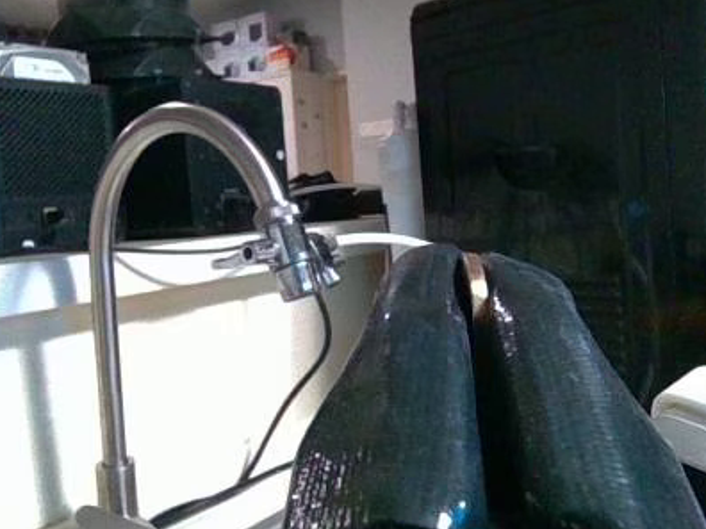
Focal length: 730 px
Along the viewing axis, the surface at 337,198 lies beyond the surface at 353,410 by 77.7 centimetres.
The depth of the surface at 16,198 is 58.6 centimetres.
In terms of distance to the camera, between the surface at 614,203 and the surface at 143,118 the larger belongs to the surface at 614,203.
Seen from the camera, the surface at 123,275 lies at a depth of 55.8 centimetres.
